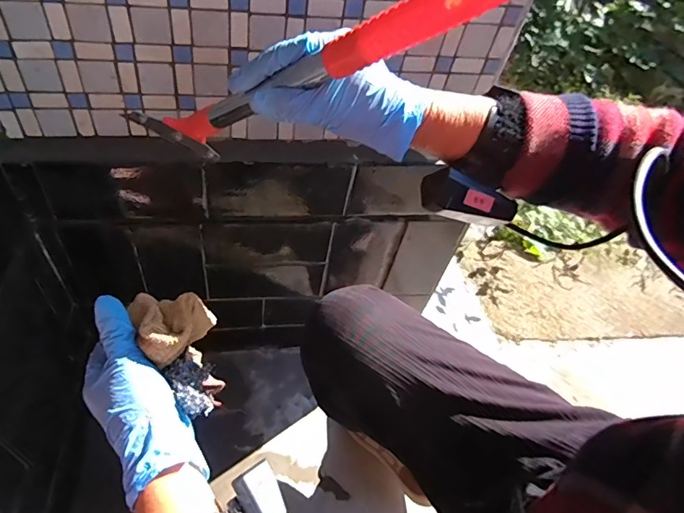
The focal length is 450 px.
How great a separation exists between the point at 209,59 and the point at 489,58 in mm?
339

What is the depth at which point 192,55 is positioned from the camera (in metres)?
0.473

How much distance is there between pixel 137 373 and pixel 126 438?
45 millimetres

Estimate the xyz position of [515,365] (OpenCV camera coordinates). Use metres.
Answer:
(0.446, 0.281, 1.244)

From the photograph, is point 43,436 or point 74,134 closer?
point 74,134

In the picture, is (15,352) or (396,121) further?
(15,352)

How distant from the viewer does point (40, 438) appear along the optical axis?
626 mm

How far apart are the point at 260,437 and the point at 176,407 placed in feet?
2.024

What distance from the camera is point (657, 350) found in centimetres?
132.0

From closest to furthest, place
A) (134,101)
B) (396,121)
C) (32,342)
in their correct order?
(396,121) → (134,101) → (32,342)

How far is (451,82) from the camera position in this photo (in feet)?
1.847

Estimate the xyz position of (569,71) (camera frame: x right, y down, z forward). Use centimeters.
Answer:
(118.5, -97.7, 240.6)

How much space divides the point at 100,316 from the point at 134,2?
31.5 cm

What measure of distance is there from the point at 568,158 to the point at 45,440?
759mm

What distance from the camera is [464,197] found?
1.128ft

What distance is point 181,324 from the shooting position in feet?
1.131

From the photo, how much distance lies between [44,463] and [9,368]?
0.681 feet

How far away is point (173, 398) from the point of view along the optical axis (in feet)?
1.110

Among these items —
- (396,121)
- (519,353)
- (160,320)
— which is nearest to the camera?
(396,121)

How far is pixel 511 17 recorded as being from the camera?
0.513 m

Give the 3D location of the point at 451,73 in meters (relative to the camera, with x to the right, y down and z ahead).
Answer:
(0.135, -0.229, 0.556)

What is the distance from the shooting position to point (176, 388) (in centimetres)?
34.0

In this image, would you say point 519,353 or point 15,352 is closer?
point 15,352
